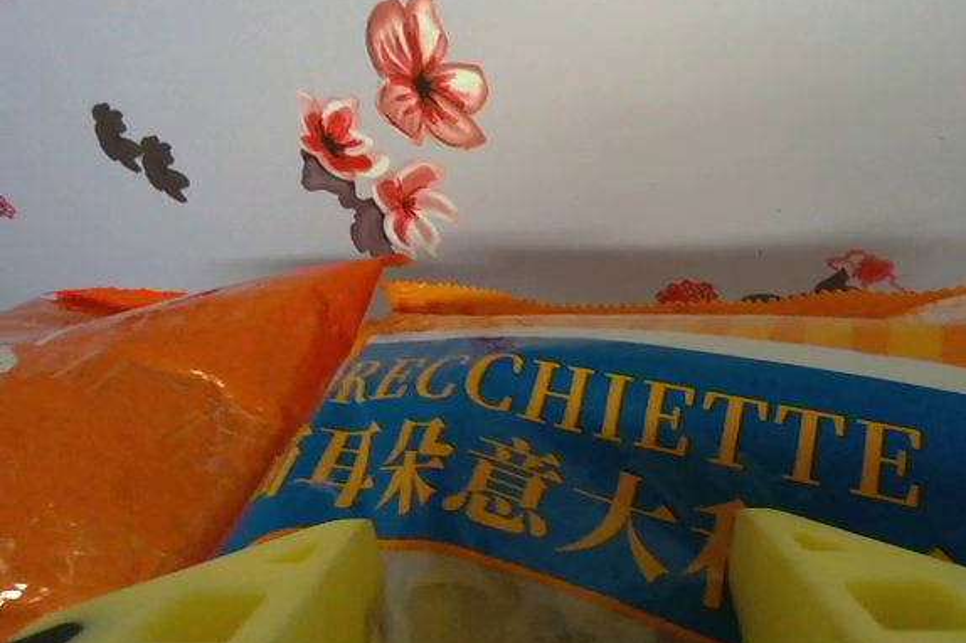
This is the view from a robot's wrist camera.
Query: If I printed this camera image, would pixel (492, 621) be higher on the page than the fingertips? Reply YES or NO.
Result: NO.
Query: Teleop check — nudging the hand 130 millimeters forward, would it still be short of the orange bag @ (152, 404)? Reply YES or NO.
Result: NO.
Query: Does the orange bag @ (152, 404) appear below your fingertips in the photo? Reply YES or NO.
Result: NO.
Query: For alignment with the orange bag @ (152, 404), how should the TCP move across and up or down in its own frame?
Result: Left: 98 millimeters, then down: 21 millimeters.
